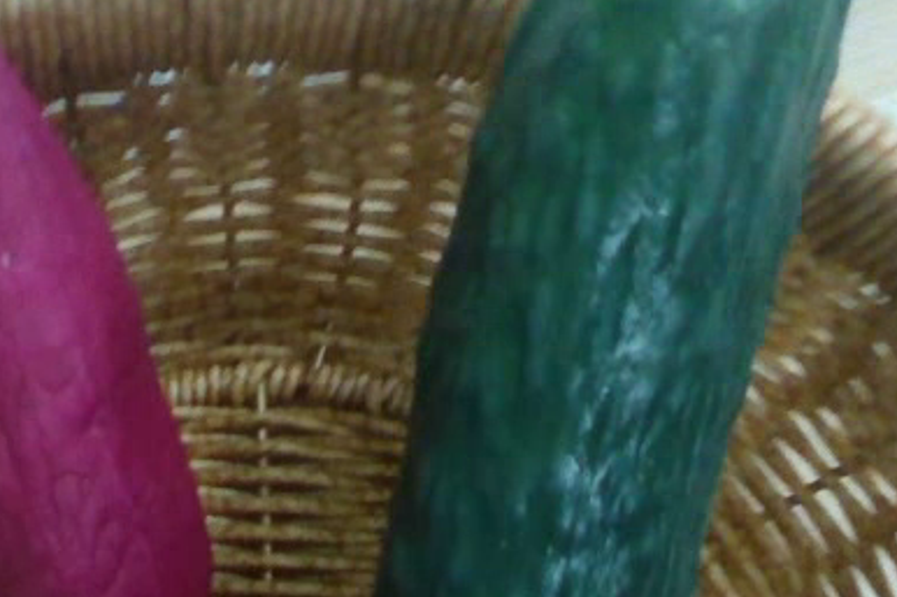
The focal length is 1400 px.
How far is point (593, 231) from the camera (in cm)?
12.9
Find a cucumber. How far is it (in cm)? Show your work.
Position in the image: (596, 475)
Edge pixels: (416, 384), (724, 459)
Size in pixels = √((724 − 416)² + (459 − 384)²) = 317 px
Real size ≈ 3.1 cm
Distance = focal length × real size / size in pixels = 1400 × 3.1 / 317 = 13.7 cm
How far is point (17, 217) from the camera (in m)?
0.204
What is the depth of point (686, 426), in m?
0.134
